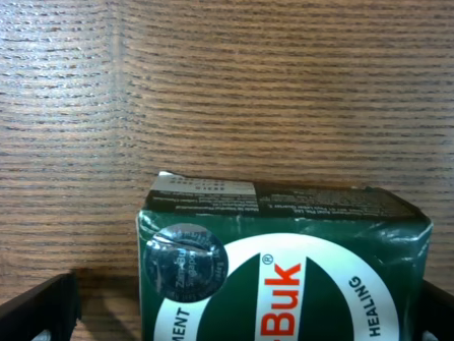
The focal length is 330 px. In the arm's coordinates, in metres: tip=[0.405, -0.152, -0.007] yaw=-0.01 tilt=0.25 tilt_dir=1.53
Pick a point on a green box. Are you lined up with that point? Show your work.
Green box: pixel (282, 265)
Going straight down, the gripper lands at: (236, 290)
Gap right in the image ≈ 0.010 m
Gap up in the image ≈ 0.018 m
Image right, in the arm's axes = (cos(yaw), sin(yaw)) = (cos(-0.01), sin(-0.01)) = (1.000, -0.010)
Image up, in the arm's axes = (-sin(yaw), cos(yaw)) = (0.010, 1.000)
Move = gap right × image right + gap up × image up = 0.010 × (1.000, -0.010) + 0.018 × (0.010, 1.000) = (0.010, 0.018) m
Target = tip + move = (0.405, -0.152) + (0.010, 0.018) = (0.415, -0.134) m
Distance to move = √(0.010² + 0.018²) = 0.021 m
Lined up (within 0.02 m)? 0.021 ≥ 0.02, so no
